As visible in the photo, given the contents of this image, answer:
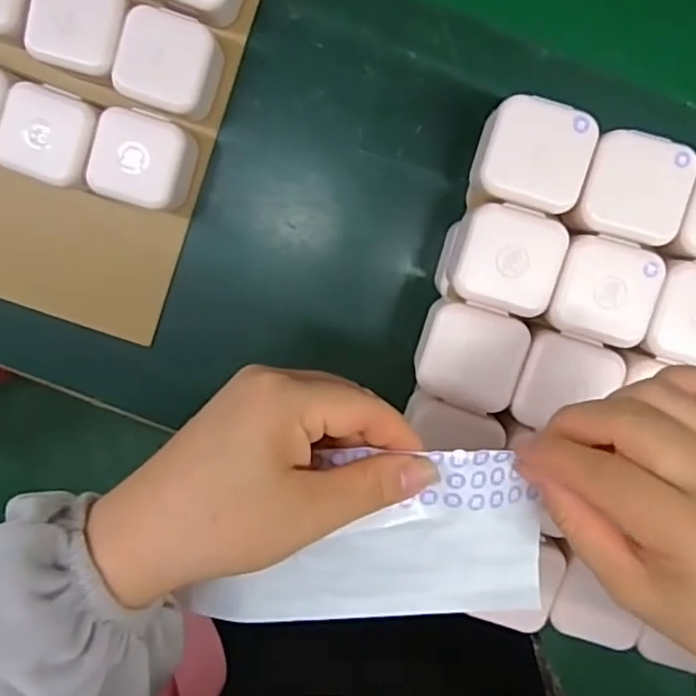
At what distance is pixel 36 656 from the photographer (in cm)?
20.6

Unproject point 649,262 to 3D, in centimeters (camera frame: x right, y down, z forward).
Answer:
(16.1, -4.6, 34.5)

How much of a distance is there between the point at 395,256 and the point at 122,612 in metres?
0.295

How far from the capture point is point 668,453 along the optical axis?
235 millimetres

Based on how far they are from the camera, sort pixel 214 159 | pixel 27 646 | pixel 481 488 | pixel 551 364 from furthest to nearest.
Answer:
pixel 214 159 → pixel 551 364 → pixel 481 488 → pixel 27 646

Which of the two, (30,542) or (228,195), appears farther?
(228,195)

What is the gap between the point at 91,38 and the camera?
36.7 cm

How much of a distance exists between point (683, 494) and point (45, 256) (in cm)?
57.0

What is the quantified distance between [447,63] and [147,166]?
0.205 m

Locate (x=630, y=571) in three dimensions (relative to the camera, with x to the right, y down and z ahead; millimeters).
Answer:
(105, 83, 248)

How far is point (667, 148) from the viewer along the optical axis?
0.335 m

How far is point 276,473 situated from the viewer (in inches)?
9.13

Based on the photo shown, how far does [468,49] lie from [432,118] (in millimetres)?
49

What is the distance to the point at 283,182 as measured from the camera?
1.405 feet

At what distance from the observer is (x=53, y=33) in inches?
14.43

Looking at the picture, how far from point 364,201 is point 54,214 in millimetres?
330

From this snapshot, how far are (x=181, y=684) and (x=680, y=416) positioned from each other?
0.936 feet

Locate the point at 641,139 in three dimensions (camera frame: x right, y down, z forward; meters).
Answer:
(0.154, -0.110, 0.335)

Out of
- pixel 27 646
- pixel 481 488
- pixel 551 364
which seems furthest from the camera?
pixel 551 364

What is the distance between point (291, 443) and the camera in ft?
0.773

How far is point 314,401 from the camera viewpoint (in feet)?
0.790

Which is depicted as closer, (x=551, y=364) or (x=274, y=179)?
(x=551, y=364)

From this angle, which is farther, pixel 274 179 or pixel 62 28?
pixel 274 179
